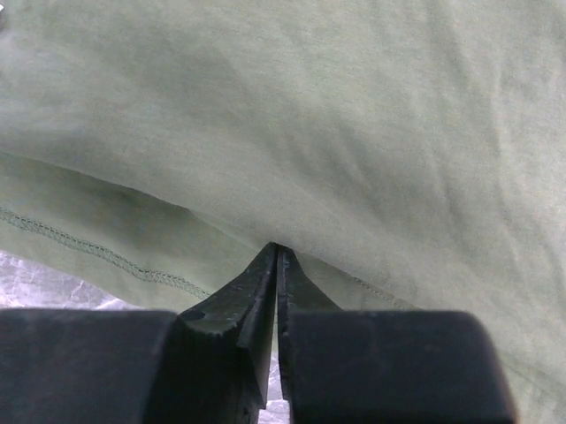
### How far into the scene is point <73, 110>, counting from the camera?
0.128m

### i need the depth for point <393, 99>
0.131m

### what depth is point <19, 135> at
0.126m

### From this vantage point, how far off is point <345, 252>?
0.144m

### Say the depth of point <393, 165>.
0.138m

